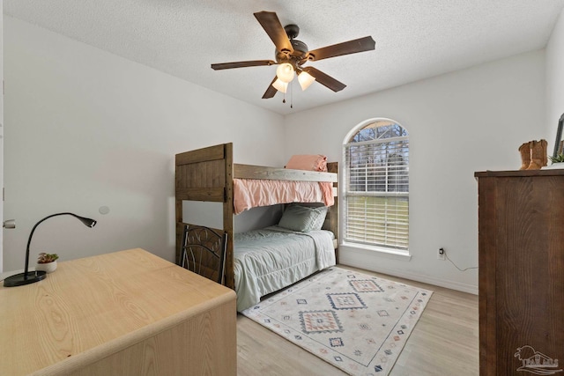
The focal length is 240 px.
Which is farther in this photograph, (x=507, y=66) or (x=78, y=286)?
(x=507, y=66)

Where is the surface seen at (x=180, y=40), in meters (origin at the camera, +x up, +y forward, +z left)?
(1.32, 2.13, 0.91)

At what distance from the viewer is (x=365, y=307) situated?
2307 mm

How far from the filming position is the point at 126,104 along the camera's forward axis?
2.44 m

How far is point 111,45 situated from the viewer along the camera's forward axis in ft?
7.25

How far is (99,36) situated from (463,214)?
13.2ft

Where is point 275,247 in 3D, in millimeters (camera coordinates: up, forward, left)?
(-683, 2705, 75)

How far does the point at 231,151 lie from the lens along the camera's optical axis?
2.09m

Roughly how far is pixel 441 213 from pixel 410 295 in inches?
40.1

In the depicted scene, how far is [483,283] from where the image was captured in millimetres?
958

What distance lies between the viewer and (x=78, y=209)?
84.4 inches

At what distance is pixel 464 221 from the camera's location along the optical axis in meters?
2.64

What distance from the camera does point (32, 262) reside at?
1.94 meters

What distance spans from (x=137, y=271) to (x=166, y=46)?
79.3 inches

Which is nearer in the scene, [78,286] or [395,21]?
[78,286]

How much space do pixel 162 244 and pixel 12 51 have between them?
205 centimetres

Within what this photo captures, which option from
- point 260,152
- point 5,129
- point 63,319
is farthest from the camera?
point 260,152

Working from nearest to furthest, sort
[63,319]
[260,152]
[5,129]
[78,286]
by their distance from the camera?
[63,319]
[78,286]
[5,129]
[260,152]

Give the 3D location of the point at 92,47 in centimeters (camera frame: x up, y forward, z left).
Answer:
(132, 222, 178)

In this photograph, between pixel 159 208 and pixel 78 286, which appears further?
pixel 159 208

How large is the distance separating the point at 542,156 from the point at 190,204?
9.66 feet

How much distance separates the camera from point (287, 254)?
276cm

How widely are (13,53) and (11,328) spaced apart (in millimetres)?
2214
